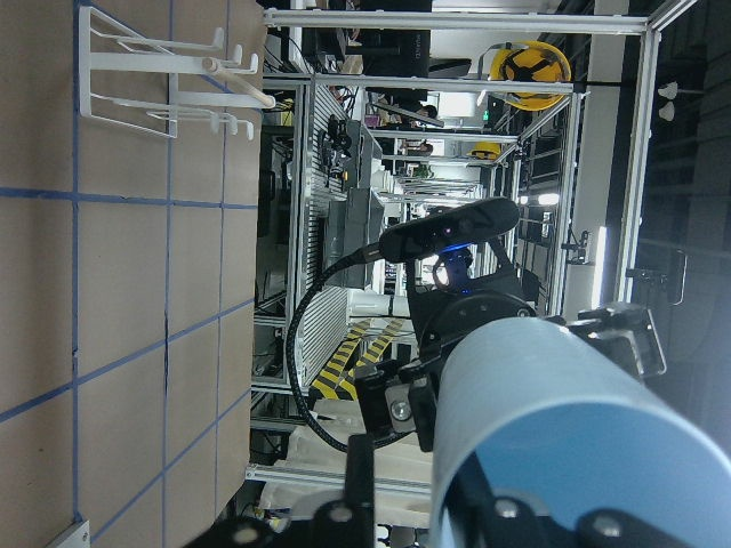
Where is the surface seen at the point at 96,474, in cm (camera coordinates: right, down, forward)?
(-38.7, 27.9, 74.0)

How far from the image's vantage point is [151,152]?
0.828 m

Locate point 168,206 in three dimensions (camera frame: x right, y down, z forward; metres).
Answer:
(-0.345, -0.113, 0.894)

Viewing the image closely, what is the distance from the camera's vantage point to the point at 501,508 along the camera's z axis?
0.341 ft

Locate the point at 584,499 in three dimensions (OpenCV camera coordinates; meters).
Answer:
(0.064, 0.069, 0.164)

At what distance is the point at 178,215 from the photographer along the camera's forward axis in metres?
0.934

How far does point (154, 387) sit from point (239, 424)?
0.480m

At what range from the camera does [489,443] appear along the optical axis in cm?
17.7

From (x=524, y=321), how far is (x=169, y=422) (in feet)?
2.995

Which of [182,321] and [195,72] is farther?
[182,321]

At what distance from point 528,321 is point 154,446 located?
878 millimetres

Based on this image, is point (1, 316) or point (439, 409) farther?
point (1, 316)

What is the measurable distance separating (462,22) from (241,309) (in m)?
0.907

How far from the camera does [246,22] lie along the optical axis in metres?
1.189

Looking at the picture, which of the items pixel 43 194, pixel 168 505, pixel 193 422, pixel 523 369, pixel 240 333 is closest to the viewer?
pixel 523 369

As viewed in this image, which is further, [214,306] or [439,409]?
[214,306]

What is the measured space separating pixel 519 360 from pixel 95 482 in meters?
0.777

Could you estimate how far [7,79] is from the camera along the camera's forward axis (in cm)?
54.1

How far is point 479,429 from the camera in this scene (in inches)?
4.73

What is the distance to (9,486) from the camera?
576mm

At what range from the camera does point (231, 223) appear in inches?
46.48

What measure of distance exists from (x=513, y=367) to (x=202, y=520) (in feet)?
3.880

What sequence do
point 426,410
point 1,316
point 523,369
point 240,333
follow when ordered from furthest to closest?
point 240,333 → point 1,316 → point 426,410 → point 523,369
